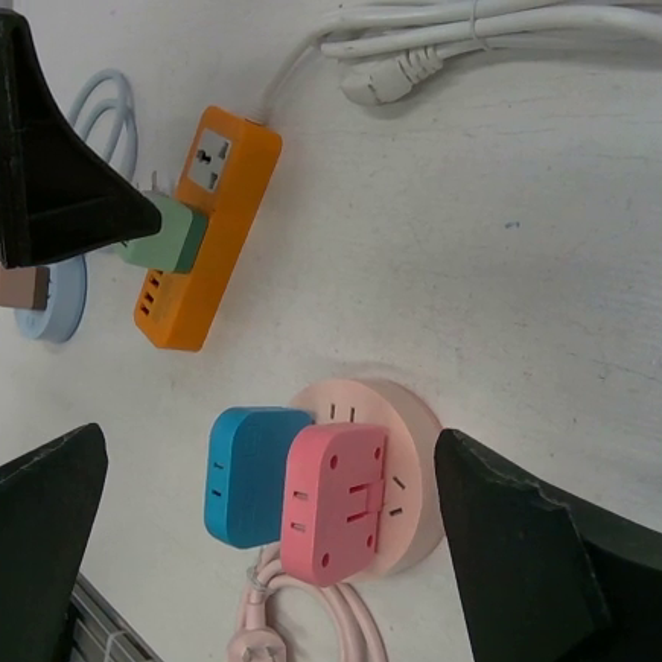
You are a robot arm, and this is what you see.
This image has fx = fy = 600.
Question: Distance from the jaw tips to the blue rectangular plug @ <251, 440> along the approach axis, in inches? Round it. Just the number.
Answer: 3

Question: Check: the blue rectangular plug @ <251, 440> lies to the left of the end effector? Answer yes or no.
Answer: Yes.

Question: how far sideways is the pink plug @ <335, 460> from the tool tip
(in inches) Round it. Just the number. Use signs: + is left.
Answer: -1

